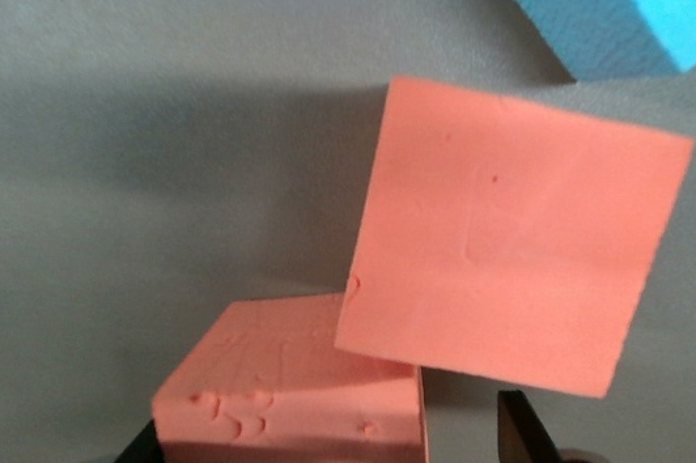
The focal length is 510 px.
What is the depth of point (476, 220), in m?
0.100
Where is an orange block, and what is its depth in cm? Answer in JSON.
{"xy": [516, 213], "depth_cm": 10.0}
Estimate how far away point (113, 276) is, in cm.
16.9
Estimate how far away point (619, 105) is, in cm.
15.3
